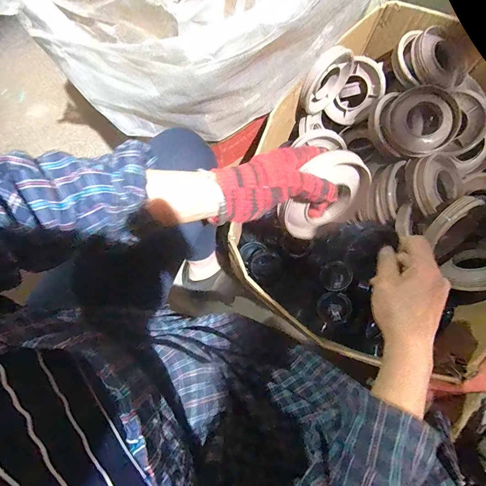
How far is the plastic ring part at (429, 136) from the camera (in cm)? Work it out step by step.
Edge pixels: (383, 121), (461, 121)
Physical size ≈ 14.8 cm
Size in pixels = 461 − 383 = 78 px
Focal length ≈ 300 px
Depth = focal length × physical size ÷ size in pixels = 300 × 14.8 ÷ 78 = 56.9 cm
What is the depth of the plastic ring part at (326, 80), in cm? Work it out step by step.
Edge pixels: (348, 48), (304, 111)
Physical size ≈ 15.0 cm
Size in pixels = √((348 − 304)² + (111 − 48)²) = 77 px
Depth = focal length × physical size ÷ size in pixels = 300 × 15.0 ÷ 77 = 58.4 cm
